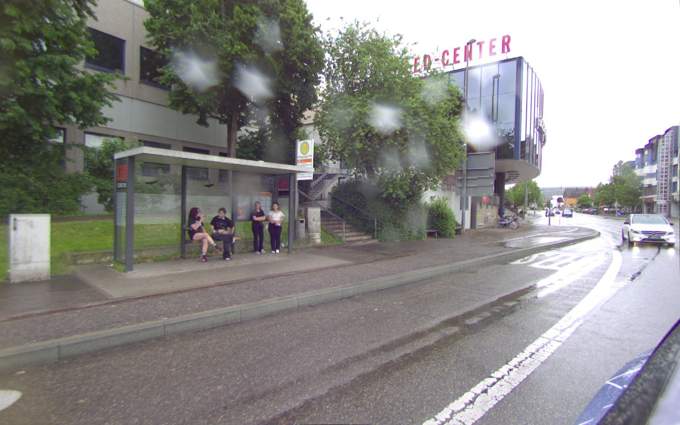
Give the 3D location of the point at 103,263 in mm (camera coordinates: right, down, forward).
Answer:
(-5320, 1209, 8060)

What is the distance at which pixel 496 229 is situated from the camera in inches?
1016

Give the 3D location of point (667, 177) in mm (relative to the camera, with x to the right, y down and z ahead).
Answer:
(68618, -6213, 72773)

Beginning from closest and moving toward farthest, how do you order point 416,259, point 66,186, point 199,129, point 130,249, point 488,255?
point 130,249, point 416,259, point 488,255, point 66,186, point 199,129

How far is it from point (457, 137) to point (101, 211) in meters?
13.7

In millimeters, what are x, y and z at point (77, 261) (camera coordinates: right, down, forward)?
(-5740, 1127, 7818)

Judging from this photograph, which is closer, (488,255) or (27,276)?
(27,276)

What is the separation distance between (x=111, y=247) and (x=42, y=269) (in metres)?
2.08

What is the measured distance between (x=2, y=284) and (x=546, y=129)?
34.3 metres

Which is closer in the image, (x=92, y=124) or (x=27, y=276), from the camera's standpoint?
(x=27, y=276)

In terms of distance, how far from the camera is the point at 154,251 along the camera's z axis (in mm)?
8959

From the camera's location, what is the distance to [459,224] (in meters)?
23.8

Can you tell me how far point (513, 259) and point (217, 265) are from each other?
9440 millimetres

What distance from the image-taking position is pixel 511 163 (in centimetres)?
2824

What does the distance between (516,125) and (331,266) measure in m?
21.5

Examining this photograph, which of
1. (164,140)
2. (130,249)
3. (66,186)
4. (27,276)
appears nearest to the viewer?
(27,276)

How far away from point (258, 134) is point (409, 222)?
1085 cm

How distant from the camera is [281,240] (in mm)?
12275

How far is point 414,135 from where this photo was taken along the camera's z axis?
43.5 feet

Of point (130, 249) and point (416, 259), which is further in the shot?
point (416, 259)

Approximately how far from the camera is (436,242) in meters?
15.7

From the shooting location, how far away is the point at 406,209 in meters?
15.9

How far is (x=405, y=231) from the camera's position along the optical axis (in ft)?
52.5
